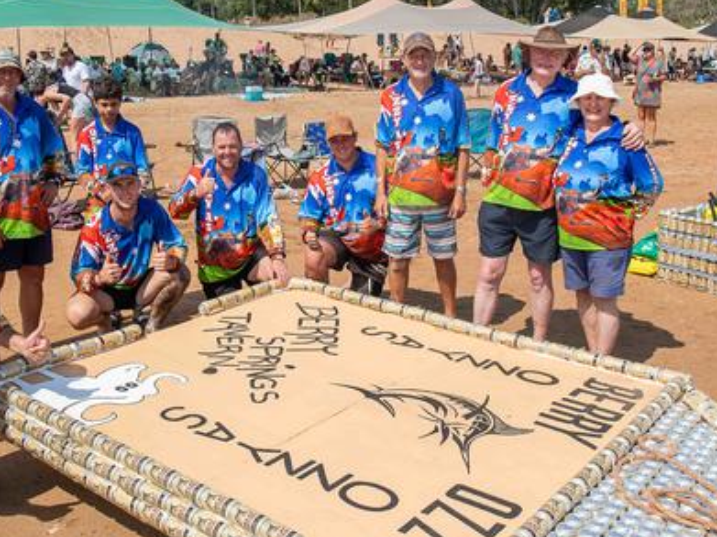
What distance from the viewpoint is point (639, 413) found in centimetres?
345

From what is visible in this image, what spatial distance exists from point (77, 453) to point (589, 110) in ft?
9.55

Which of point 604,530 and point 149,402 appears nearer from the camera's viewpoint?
point 604,530

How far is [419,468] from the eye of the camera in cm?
300

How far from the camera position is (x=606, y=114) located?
423 cm

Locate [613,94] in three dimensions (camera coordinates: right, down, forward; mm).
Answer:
(1243, -855, 4162)

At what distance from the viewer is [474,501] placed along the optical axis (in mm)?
2809

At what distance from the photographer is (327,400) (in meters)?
3.54

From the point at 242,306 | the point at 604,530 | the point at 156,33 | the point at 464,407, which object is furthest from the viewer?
the point at 156,33

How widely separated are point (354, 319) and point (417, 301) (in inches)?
69.9

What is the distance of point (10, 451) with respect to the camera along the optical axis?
3.96 meters

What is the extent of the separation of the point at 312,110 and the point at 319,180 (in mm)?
14740

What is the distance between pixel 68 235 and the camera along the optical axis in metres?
8.28

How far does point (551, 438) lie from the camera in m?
3.24

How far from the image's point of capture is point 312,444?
317 centimetres

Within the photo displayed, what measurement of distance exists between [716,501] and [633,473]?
27 centimetres

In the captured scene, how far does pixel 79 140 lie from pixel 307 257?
1.63 meters

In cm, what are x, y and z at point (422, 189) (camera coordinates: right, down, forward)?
(37, -46, 486)

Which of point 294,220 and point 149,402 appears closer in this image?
point 149,402

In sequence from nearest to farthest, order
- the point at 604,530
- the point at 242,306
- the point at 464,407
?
the point at 604,530, the point at 464,407, the point at 242,306

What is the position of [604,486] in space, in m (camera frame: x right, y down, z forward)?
(0.86, 0.76, 2.99)

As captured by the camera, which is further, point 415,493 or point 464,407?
point 464,407

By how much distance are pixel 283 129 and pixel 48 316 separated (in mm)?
5534
